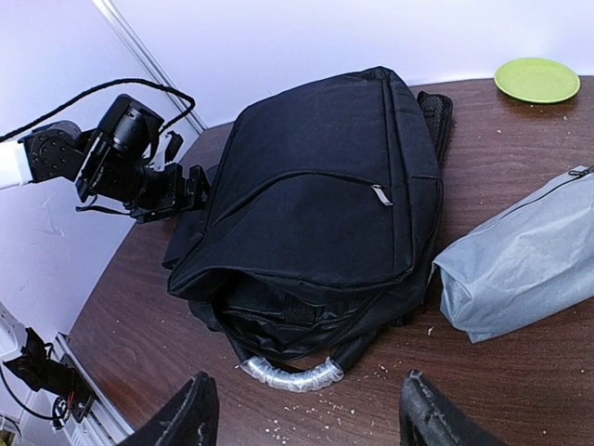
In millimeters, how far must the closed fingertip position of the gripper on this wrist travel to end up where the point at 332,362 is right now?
196

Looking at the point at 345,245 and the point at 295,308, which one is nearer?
the point at 345,245

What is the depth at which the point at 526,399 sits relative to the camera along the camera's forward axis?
18.3cm

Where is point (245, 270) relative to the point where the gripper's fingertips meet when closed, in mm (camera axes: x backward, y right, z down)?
(-167, -49, -13)

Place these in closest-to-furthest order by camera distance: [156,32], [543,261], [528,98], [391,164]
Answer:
1. [543,261]
2. [391,164]
3. [528,98]
4. [156,32]

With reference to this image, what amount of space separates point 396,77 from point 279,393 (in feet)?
1.518

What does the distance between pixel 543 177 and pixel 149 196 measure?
503 mm

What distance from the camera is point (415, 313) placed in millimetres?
285

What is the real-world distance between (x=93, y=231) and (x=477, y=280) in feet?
2.650

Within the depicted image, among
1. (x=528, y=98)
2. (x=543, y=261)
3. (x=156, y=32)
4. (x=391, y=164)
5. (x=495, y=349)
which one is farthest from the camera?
(x=156, y=32)

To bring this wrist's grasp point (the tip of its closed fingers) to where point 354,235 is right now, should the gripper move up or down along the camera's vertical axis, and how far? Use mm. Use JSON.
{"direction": "up", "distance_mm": 42}

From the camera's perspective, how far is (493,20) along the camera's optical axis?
39.2cm

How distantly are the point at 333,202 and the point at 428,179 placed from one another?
10.2 cm

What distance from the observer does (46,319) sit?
1.842 feet

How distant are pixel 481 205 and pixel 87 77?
0.892 metres

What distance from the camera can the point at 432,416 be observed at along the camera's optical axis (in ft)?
0.213

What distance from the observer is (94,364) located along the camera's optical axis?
45.3 centimetres

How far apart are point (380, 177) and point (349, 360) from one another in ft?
0.586

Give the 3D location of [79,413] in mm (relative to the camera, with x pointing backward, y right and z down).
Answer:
(-378, -385, 333)

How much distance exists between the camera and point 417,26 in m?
0.467

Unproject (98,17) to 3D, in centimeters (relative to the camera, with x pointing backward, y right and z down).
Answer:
(-61.4, -55.8, -56.1)

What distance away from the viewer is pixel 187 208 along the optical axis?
1.368 ft

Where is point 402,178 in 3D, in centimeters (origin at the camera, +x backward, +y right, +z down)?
(-30.2, 10.0, -4.2)

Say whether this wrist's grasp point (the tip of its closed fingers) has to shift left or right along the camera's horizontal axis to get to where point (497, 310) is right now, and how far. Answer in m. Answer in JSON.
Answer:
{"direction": "right", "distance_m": 0.156}

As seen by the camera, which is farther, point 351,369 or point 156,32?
point 156,32

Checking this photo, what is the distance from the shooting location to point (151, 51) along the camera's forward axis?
74.2 centimetres

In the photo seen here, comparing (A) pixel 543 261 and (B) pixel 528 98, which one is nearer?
(A) pixel 543 261
